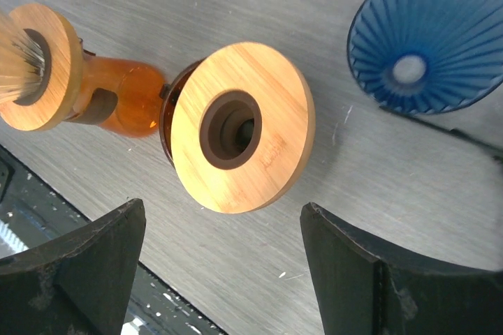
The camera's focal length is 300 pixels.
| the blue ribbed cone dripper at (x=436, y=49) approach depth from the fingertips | 14.1 centimeters |
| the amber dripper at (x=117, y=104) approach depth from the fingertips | 15.5 centimeters |
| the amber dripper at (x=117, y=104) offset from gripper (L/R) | left 10.3 centimeters |
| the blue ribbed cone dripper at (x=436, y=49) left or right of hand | right |
